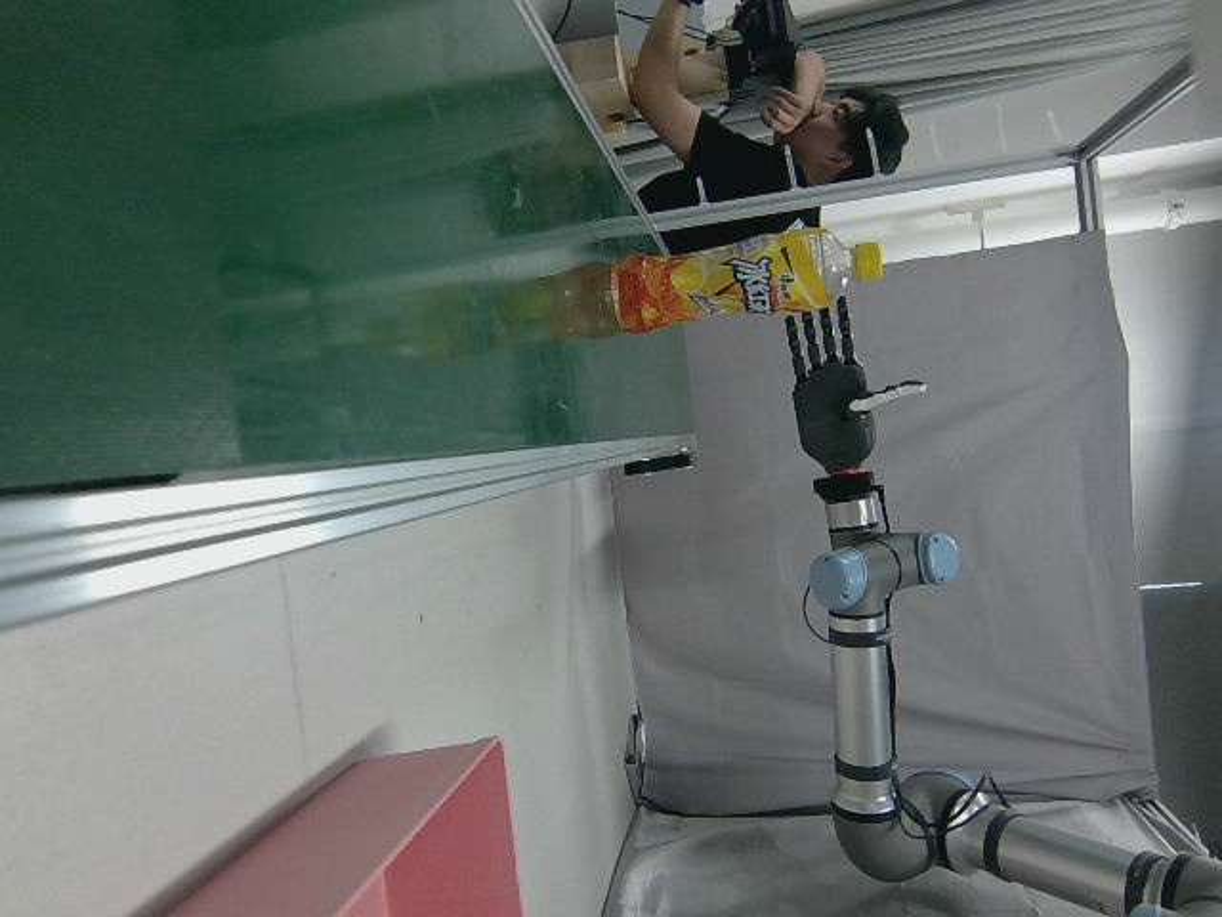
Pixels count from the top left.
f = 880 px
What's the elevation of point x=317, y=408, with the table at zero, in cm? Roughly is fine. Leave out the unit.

0

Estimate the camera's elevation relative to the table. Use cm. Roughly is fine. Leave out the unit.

11

